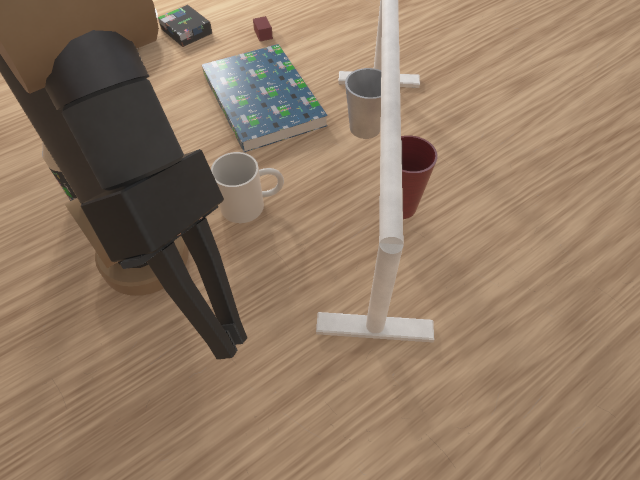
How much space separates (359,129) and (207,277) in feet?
1.340

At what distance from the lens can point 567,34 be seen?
1098mm

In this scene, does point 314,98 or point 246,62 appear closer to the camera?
point 314,98

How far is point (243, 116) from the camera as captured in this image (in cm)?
91.1

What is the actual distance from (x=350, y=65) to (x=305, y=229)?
0.428 m

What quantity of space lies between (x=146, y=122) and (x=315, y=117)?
0.553 meters

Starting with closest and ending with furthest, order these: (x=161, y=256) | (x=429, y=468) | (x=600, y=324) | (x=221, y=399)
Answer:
1. (x=161, y=256)
2. (x=429, y=468)
3. (x=221, y=399)
4. (x=600, y=324)

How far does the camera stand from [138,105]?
0.383 meters

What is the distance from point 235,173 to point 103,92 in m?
0.439

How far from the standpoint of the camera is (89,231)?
61.6cm

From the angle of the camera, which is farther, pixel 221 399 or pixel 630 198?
pixel 630 198

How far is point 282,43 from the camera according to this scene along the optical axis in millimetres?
1082

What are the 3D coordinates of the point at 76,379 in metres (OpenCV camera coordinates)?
(-0.319, 0.183, 0.658)

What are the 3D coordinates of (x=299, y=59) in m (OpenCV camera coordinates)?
(-0.043, -0.377, 1.050)

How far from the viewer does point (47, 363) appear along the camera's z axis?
2.201 ft

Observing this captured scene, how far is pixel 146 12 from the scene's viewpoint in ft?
1.233

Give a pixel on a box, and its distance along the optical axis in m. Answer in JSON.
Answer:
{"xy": [185, 25], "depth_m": 1.072}

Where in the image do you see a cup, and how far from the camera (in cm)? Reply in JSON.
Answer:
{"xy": [364, 107], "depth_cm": 73.6}

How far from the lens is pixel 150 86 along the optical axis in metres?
0.400
